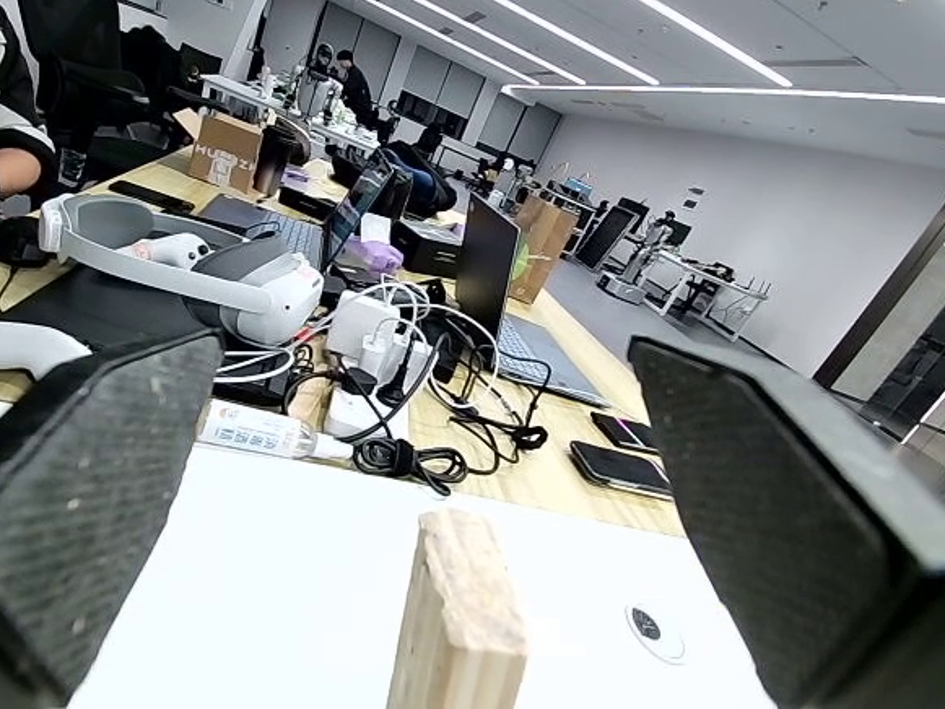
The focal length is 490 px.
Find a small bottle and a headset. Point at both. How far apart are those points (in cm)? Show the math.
Small bottle: pixel (243, 428), depth ≈ 42.7 cm
Headset: pixel (254, 290), depth ≈ 50.5 cm
Difference across the image ≈ 12.8 cm
Depth difference = 50.5 − 42.7 = 7.8 cm
Straight-line distance = √(difference across the image² + depth difference²) = √(12.8² + 7.8²) = 15.0 cm
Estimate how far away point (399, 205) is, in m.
1.115
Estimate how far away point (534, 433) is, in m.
0.657
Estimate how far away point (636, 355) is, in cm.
9.1
